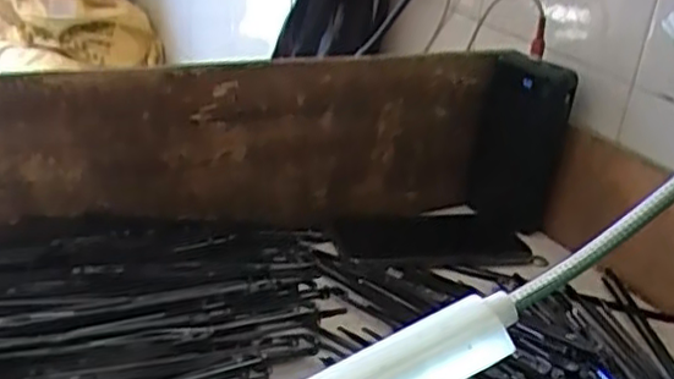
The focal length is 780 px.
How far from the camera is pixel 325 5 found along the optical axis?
2.901 ft

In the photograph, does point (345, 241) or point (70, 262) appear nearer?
point (70, 262)

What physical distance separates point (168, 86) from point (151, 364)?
19.6 centimetres

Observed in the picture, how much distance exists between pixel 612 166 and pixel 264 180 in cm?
28.9

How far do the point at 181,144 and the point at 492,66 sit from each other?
290 millimetres

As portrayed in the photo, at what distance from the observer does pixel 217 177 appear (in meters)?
0.623

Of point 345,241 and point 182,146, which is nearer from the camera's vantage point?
point 182,146

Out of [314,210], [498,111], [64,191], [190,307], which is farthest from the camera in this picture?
[498,111]

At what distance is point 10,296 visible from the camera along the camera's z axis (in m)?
0.496

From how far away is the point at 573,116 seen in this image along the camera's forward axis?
2.248 feet

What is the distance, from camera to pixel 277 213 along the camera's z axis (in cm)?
64.9

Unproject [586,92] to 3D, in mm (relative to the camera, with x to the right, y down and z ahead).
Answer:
(219, -85, 680)

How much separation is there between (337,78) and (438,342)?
0.449m

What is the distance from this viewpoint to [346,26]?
885 millimetres

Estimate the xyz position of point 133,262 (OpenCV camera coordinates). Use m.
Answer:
(-0.143, 0.051, 0.548)

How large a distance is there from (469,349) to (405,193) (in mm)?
531

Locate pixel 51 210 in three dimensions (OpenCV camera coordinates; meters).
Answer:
(-0.207, 0.016, 0.564)

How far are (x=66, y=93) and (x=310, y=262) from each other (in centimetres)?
22.3

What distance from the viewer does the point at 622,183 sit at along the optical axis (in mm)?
637

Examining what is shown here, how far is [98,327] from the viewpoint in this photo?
492mm

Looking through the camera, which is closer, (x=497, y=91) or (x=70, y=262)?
(x=70, y=262)

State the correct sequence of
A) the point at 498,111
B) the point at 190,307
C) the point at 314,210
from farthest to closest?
1. the point at 498,111
2. the point at 314,210
3. the point at 190,307

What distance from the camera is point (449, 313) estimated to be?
207 millimetres
